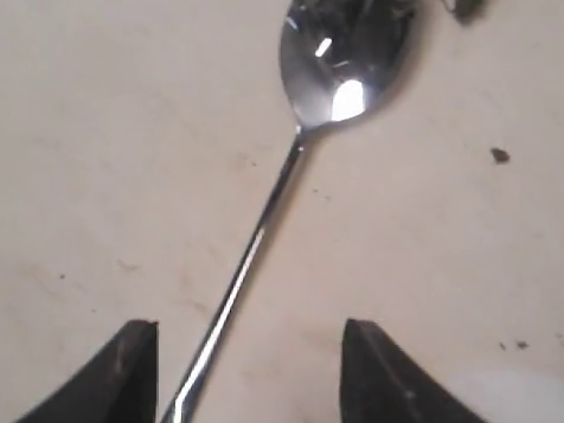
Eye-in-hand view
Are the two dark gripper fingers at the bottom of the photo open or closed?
The gripper fingers are open, with a gap between them.
From the camera, how far is the spoon at (268, 207) (cm)?
20cm.
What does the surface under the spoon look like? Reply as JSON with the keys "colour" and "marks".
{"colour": "pale beige", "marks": "scattered dark specks"}
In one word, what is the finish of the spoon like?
Shiny
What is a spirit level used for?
A spirit level is used to check whether a surface is perfectly horizontal or vertical.
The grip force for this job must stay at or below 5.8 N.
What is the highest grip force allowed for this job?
5.8 N
